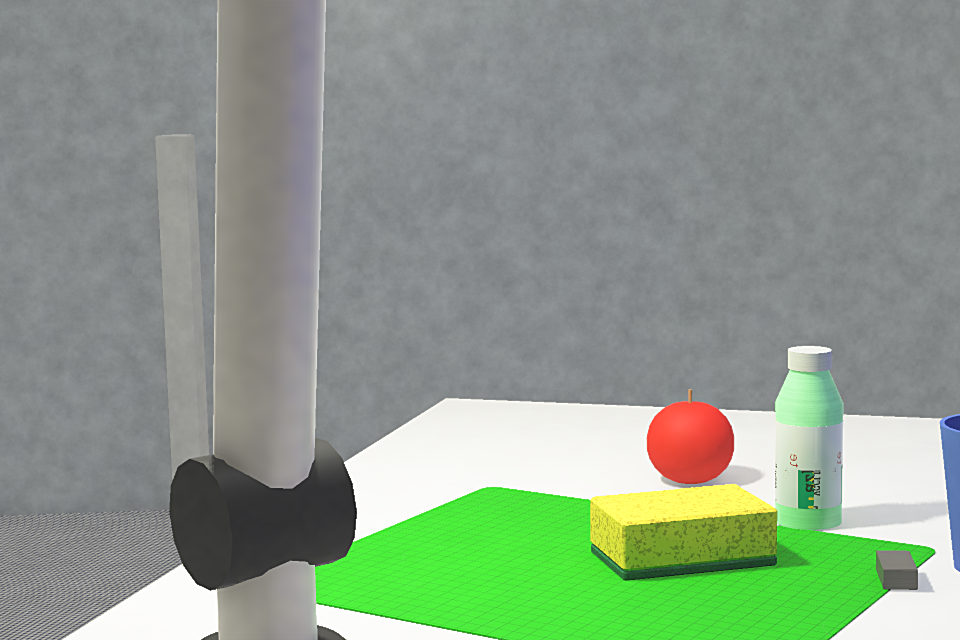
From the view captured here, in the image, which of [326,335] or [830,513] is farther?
[326,335]

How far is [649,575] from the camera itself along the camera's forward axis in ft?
3.580

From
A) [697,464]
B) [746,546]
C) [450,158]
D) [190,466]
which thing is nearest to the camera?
[190,466]

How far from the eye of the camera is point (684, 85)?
4.493m

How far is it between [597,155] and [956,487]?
3.470 metres

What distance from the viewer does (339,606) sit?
105.0 cm

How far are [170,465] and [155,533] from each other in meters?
0.260

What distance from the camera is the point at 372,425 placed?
15.047 ft

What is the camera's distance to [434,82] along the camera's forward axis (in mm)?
4455

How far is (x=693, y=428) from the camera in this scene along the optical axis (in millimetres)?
1303

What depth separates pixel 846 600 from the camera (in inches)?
40.97

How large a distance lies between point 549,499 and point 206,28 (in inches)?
130.85

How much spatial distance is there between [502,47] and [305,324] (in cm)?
369.1

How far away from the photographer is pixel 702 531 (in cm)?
109.6

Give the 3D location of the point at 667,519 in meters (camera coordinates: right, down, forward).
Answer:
(0.120, 0.128, 1.090)

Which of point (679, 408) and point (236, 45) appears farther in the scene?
point (679, 408)

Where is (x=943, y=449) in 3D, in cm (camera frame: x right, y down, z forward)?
(29.7, 8.3, 109.2)
